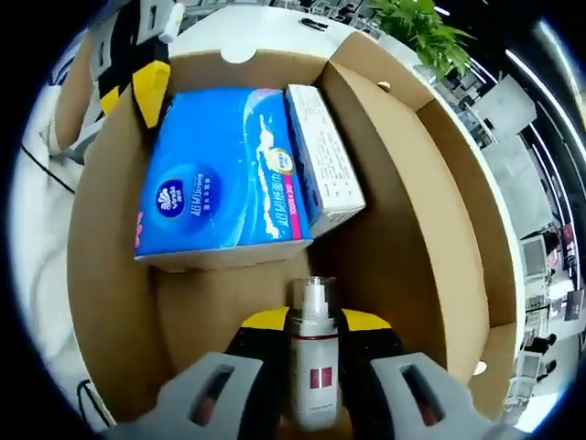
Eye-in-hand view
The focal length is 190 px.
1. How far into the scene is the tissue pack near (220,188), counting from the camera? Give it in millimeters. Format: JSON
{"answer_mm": 86}
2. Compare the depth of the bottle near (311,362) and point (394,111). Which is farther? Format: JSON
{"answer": "point (394,111)"}
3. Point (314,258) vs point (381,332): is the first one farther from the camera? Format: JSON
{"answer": true}
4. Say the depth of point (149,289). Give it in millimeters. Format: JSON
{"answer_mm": 96}
